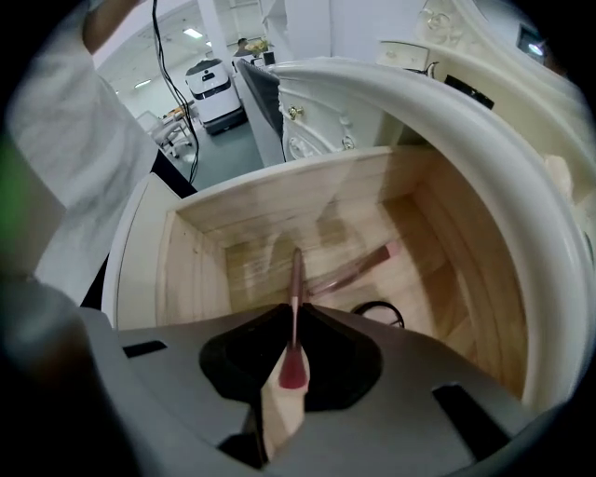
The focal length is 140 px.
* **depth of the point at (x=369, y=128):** 10.7 centimetres
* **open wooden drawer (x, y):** (x=201, y=279)
